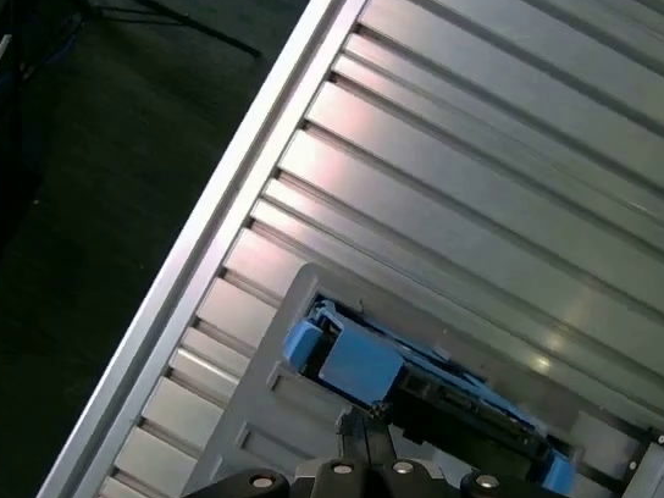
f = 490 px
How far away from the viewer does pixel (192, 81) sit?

115.5 centimeters

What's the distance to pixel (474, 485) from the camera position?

10.6 centimeters

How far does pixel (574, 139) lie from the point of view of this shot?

34.1 centimeters

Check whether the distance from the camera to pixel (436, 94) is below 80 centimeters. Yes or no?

Yes

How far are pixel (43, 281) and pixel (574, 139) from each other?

118.4 centimeters

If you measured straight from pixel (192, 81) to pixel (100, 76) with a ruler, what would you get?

22.5 centimeters

